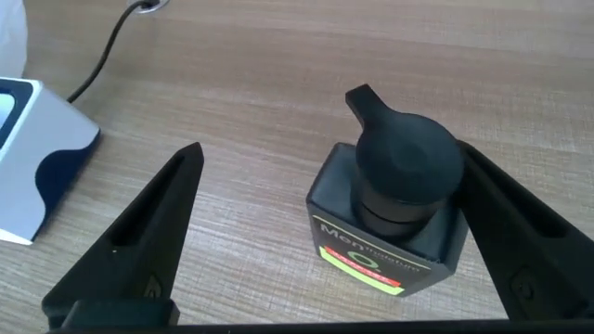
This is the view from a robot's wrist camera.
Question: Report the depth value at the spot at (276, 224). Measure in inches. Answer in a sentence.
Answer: That's 8.8 inches.

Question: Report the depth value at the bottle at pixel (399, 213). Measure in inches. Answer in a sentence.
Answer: That's 3.3 inches.

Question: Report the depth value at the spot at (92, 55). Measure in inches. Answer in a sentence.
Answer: That's 13.0 inches.

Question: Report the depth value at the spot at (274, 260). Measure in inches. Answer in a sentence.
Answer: That's 8.3 inches.

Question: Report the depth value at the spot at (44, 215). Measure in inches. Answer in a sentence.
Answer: That's 9.0 inches.

